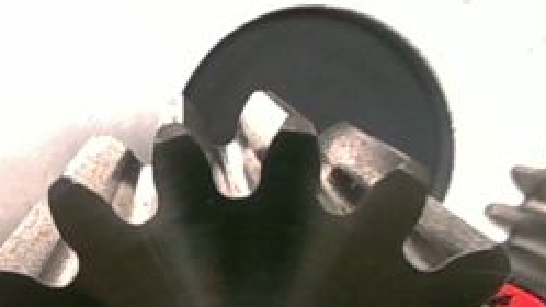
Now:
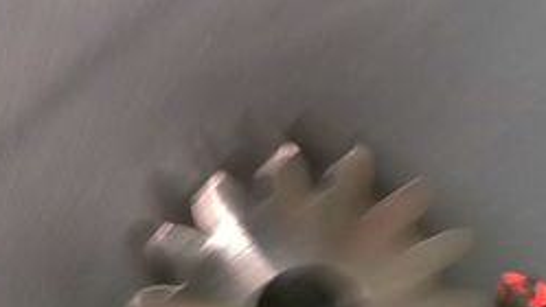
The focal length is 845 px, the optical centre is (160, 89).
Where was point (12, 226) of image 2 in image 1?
out of view
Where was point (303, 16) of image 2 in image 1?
out of view
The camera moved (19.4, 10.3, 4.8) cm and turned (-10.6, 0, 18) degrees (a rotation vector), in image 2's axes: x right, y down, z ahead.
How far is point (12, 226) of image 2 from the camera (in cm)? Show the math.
Same point in image 1: out of view, so can't triangulate
Depth ~ 15.2 cm
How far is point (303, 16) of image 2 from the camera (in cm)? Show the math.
Same point in image 1: out of view, so can't triangulate
Depth ~ 14.8 cm
